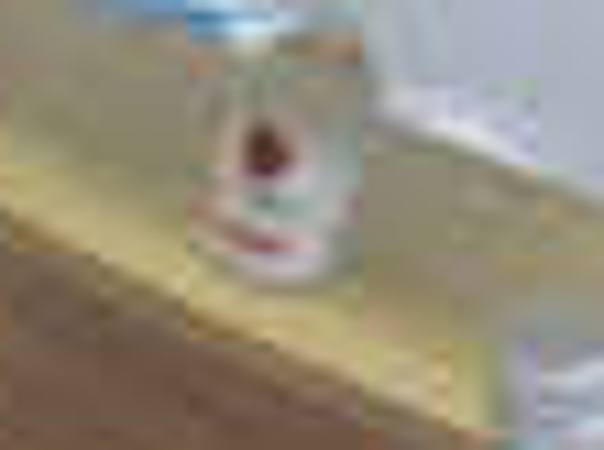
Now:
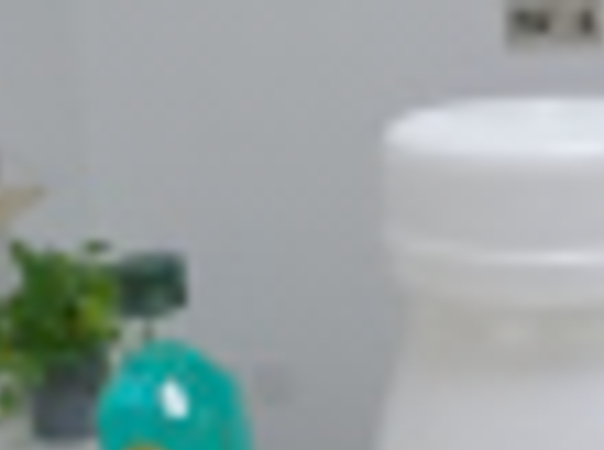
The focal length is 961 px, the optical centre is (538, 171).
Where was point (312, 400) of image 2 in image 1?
hidden
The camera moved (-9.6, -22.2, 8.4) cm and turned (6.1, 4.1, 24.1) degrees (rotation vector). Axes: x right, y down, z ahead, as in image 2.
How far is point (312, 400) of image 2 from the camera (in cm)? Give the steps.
In image 1: hidden, so can't triangulate
Depth by eye ~ 208.5 cm
